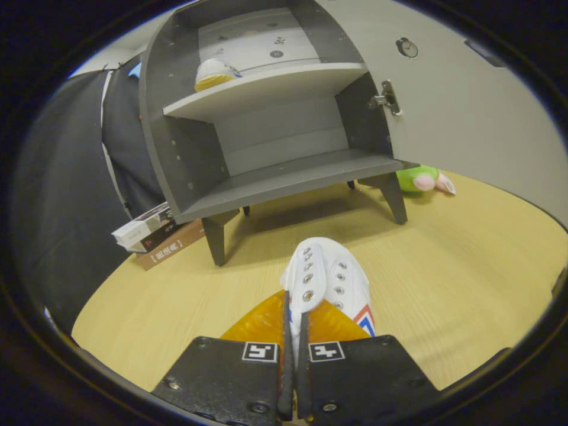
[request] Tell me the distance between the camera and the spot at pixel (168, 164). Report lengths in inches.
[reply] 9.8
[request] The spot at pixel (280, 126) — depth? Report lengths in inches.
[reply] 18.2
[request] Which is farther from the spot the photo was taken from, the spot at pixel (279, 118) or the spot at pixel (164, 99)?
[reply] spot at pixel (279, 118)
